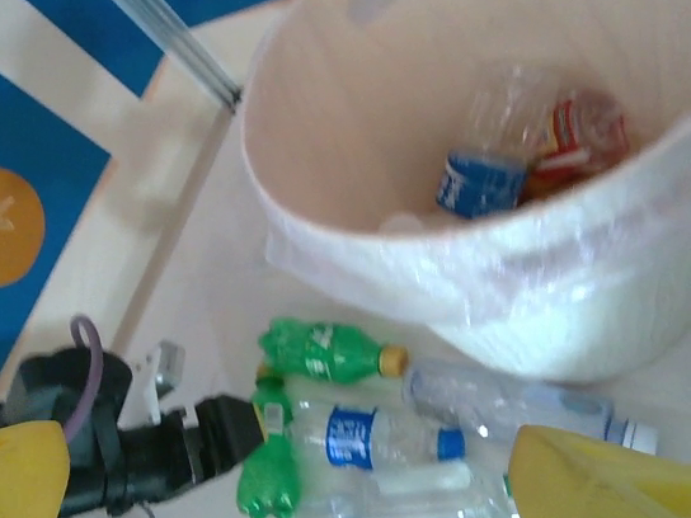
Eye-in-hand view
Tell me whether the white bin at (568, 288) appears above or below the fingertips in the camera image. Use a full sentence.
In the camera image, the white bin at (568, 288) is above the fingertips.
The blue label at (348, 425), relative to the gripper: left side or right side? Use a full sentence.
With respect to the fingers, the blue label at (348, 425) is located on the right.
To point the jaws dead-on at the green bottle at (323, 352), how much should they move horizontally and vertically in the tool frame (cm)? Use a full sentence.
The in-plane displacement from the gripper axis to the green bottle at (323, 352) amounts to 3.5 cm right and 21.8 cm down.
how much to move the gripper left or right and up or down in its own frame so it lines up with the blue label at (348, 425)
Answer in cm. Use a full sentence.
The alignment correction needed for the blue label at (348, 425) in gripper coordinates is 5.5 cm right and 24.7 cm down.
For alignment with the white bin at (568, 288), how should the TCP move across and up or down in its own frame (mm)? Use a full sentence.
In the gripper's frame, pointing the fingers straight at the white bin at (568, 288) calls for a shift of 122 mm right and 32 mm down.
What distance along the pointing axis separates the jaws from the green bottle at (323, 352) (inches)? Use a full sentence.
The remaining forward travel before the fingers are even with the green bottle at (323, 352) is 13.0 in.
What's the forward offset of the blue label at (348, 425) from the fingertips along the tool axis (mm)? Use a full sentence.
The remaining forward travel before the fingers are even with the blue label at (348, 425) is 262 mm.
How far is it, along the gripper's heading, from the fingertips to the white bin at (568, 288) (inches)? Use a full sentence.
The approach-axis offset between the TCP and the white bin at (568, 288) is 4.8 in.
